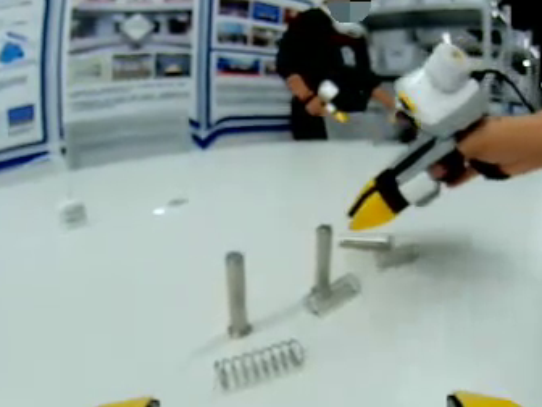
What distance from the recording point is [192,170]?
2.607 feet

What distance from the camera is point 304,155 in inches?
39.93

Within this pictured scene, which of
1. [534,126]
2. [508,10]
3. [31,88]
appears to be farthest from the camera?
[508,10]

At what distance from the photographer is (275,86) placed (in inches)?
102.04

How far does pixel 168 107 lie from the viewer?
2150 millimetres

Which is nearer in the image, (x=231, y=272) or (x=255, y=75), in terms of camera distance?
(x=231, y=272)

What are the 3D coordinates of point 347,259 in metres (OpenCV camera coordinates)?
(0.076, 0.055, 0.333)

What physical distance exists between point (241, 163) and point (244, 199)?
1.154 ft

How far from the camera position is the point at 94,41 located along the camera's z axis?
1729 mm

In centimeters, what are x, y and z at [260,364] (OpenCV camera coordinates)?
(-0.8, 9.6, 19.0)

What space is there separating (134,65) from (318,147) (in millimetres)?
1434

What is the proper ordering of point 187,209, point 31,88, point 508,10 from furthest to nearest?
point 508,10 → point 31,88 → point 187,209

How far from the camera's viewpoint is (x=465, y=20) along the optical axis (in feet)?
6.934

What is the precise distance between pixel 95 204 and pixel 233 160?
44.8 centimetres

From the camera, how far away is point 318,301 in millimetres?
260

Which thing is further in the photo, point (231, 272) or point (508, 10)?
point (508, 10)

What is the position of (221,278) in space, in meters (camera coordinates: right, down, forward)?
(-0.044, 0.065, 0.296)

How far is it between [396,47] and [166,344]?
3.098m

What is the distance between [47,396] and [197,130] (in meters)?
2.287

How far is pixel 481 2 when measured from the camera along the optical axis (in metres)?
1.791

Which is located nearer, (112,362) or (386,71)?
(112,362)

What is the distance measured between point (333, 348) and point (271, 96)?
2.576 m

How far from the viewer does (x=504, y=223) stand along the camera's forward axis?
44.6cm
